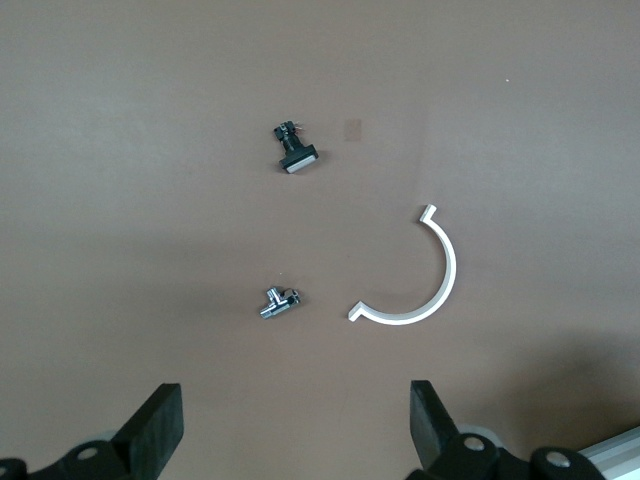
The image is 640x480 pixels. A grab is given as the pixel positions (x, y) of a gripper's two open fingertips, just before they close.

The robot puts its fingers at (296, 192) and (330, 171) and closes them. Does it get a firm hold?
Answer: No

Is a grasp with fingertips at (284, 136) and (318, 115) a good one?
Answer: No

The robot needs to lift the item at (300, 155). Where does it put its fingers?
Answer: [[277, 153], [307, 138]]

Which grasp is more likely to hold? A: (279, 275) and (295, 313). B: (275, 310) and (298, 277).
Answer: A

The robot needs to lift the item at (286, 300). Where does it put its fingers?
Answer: [[268, 280], [286, 315]]

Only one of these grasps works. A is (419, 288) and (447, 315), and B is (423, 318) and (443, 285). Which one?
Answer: A

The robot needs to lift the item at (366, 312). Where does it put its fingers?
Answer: [[429, 289], [447, 302]]

